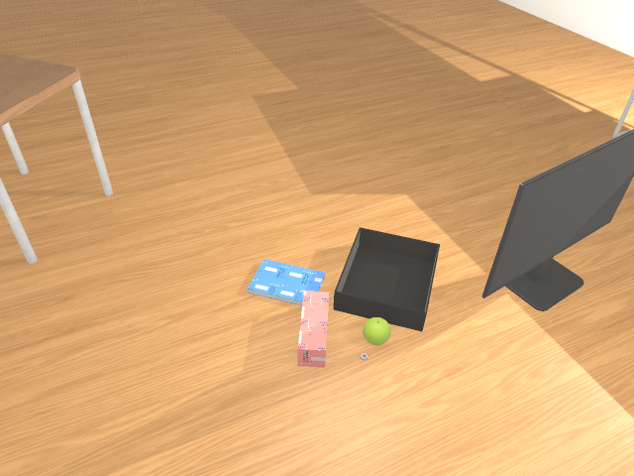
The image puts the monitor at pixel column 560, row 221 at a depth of 4.5 ft.
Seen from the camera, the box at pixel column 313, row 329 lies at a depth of 4.3 ft.
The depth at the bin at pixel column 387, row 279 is 5.1 ft.
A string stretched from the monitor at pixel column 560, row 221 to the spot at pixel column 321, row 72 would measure 5.6 ft.
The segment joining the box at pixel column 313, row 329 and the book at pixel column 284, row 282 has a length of 0.8 ft.
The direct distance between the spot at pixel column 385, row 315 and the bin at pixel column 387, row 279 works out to 0.6 ft.
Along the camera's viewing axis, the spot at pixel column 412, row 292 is 5.0 ft out.
